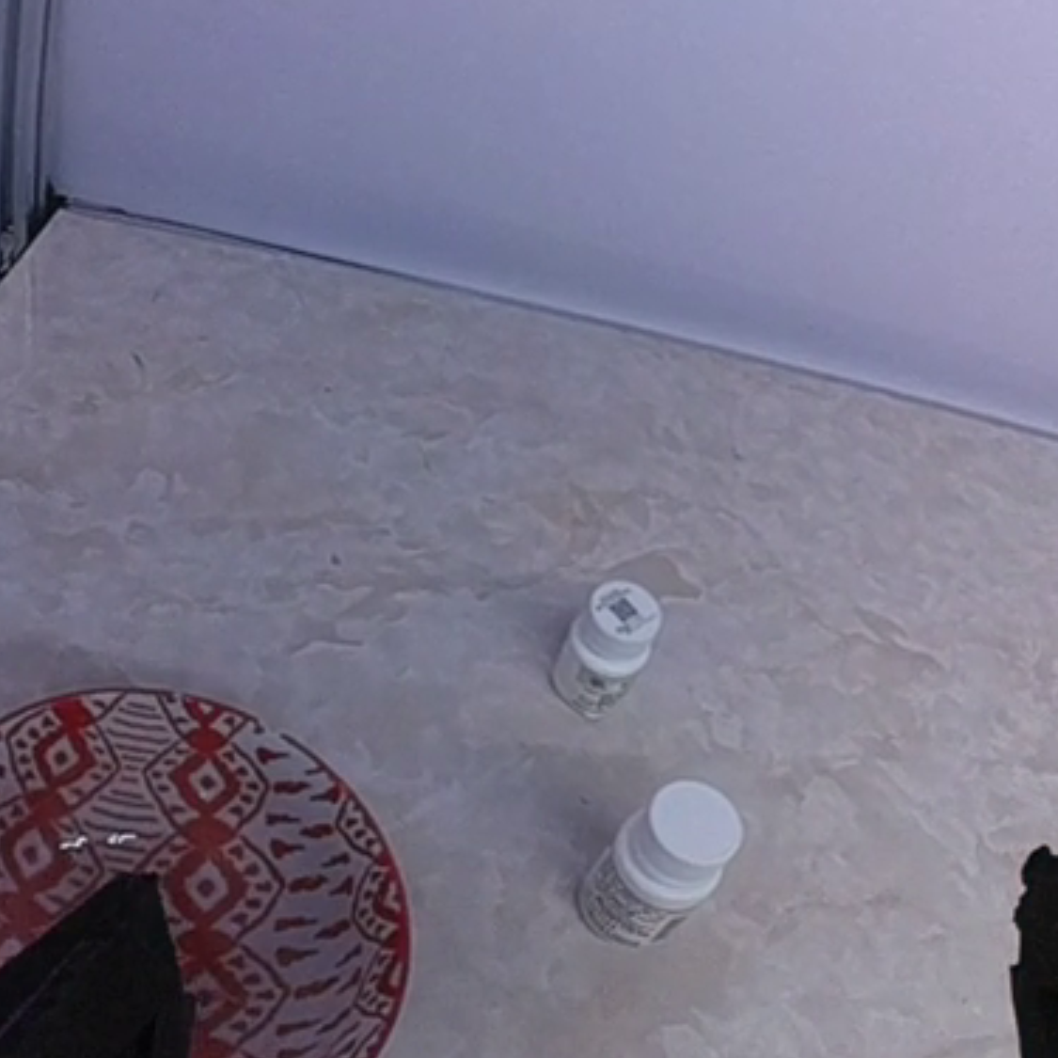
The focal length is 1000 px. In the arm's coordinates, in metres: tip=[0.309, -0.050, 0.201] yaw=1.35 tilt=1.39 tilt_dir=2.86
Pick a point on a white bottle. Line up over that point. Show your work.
White bottle: pixel (672, 847)
Going straight down, the gripper lands: below the image
Gap right in the image ≈ 0.068 m
Gap up in the image ≈ 0.095 m
Image right, in the arm's axes = (cos(yaw), sin(yaw)) = (cos(1.35), sin(1.35)) = (0.219, 0.976)
Image up, in the arm's axes = (-sin(yaw), cos(yaw)) = (-0.976, 0.219)
Move = gap right · image right + gap up · image up = 0.068 · (0.219, 0.976) + 0.095 · (-0.976, 0.219) = (-0.078, 0.087) m
Goal = tip + move = (0.309, -0.050) + (-0.078, 0.087) = (0.231, 0.037) m
Length of the move = √((-0.078)² + 0.087²) = 0.117 m
Lined up before the move (within 0.02 m)? 0.117 ≥ 0.02, so no
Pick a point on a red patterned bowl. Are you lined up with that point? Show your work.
Red patterned bowl: pixel (88, 788)
Going straight down, the gripper lands: below the image
Gap right in the image ≈ -0.090 m
Gap up in the image ≈ 0.081 m
Image right, in the arm's axes = (cos(yaw), sin(yaw)) = (cos(1.35), sin(1.35)) = (0.219, 0.976)
Image up, in the arm's axes = (-sin(yaw), cos(yaw)) = (-0.976, 0.219)
Move = gap right · image right + gap up · image up = -0.090 · (0.219, 0.976) + 0.081 · (-0.976, 0.219) = (-0.099, -0.070) m
Goal = tip + move = (0.309, -0.050) + (-0.099, -0.070) = (0.210, -0.120) m
Length of the move = √((-0.099)² + (-0.070)²) = 0.121 m
Lined up (within 0.02 m)? 0.121 ≥ 0.02, so no
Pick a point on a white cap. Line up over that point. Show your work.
White cap: pixel (622, 619)
Going straight down, the gripper lands: below the image
Gap right in the image ≈ 0.058 m
Gap up in the image ≈ 0.185 m
Image right, in the arm's axes = (cos(yaw), sin(yaw)) = (cos(1.35), sin(1.35)) = (0.219, 0.976)
Image up, in the arm's axes = (-sin(yaw), cos(yaw)) = (-0.976, 0.219)
Move = gap right · image right + gap up · image up = 0.058 · (0.219, 0.976) + 0.185 · (-0.976, 0.219) = (-0.168, 0.097) m
Goal = tip + move = (0.309, -0.050) + (-0.168, 0.097) = (0.141, 0.047) m
Length of the move = √((-0.168)² + 0.097²) = 0.194 m
Lined up before the move (within 0.02 m)? 0.194 ≥ 0.02, so no
